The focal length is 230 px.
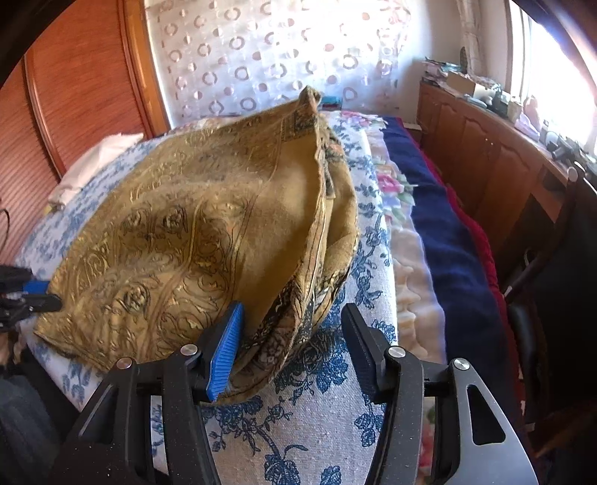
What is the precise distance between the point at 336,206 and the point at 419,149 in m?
0.970

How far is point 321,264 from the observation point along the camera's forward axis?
126 mm

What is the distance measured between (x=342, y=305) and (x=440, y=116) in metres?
1.850

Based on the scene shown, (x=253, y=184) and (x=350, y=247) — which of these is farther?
(x=253, y=184)

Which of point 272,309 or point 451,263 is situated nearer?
point 272,309

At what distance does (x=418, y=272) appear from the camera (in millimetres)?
434

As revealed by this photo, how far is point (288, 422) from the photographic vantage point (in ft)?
0.299

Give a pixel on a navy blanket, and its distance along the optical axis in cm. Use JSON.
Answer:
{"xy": [440, 224], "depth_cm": 52.5}

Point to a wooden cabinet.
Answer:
(496, 149)

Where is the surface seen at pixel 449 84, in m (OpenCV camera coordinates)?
(1.110, -1.155, 1.024)

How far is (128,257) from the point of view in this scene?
0.145 m

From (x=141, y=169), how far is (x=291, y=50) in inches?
76.08

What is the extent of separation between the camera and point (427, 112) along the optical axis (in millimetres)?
1444

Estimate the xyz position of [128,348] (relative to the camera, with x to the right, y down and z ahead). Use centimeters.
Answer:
(-9.7, 6.0, 10.2)

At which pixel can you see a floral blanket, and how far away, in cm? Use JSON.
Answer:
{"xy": [395, 194], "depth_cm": 63.0}

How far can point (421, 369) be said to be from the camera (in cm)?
6.2

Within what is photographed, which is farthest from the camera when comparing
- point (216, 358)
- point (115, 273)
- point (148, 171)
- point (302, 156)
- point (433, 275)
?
point (433, 275)

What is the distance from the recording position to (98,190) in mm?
306

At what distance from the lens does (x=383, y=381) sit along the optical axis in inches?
2.50

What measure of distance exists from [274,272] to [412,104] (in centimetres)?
224.1

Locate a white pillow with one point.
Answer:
(100, 160)
